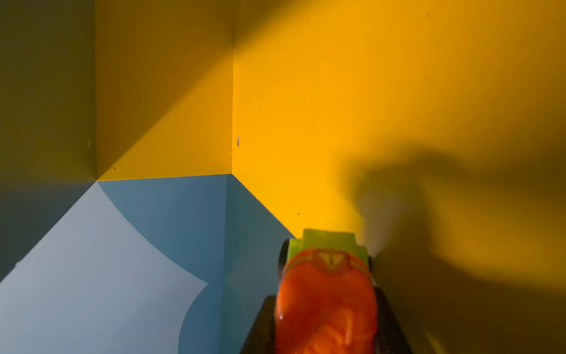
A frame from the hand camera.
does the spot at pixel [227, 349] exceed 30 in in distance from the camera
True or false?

False

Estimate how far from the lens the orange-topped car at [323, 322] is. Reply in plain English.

In camera coordinates, the orange-topped car at [323, 322] has a depth of 2.8 in.

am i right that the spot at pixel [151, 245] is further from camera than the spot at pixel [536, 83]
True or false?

True

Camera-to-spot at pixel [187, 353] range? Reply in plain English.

From the viewpoint of this photo, the spot at pixel [187, 353] is 22.3 in away.

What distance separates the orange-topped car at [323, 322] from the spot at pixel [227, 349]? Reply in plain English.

distance from the orange-topped car at [323, 322] to the spot at pixel [227, 349] is roughly 17.8 in

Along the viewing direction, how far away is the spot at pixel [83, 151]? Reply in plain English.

Seen from the camera, the spot at pixel [83, 151] lies at a depth of 9.6 in.

